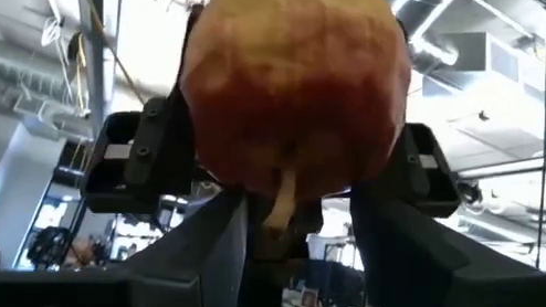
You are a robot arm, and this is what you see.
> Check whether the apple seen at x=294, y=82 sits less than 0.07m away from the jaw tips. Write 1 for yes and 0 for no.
1
